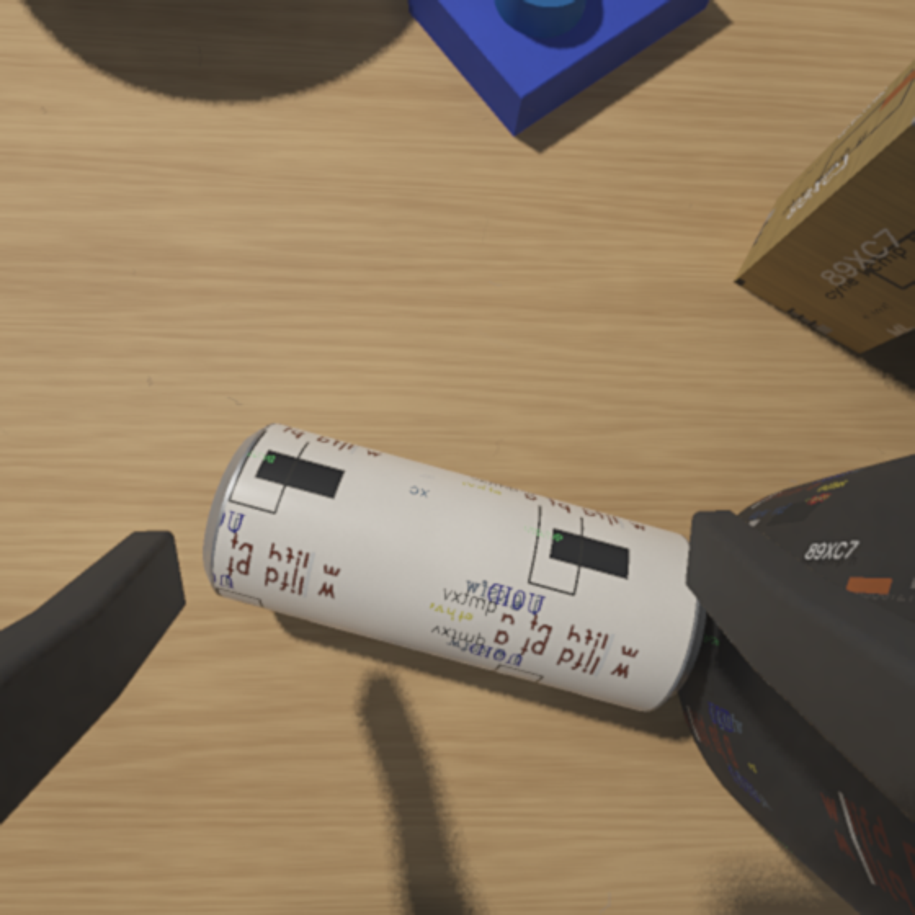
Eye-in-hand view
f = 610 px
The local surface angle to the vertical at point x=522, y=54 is 90°.
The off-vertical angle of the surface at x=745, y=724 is 2°.
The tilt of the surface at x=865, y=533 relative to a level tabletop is 88°.
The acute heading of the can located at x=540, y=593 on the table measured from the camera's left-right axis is 15°.
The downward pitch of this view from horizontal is 80°.
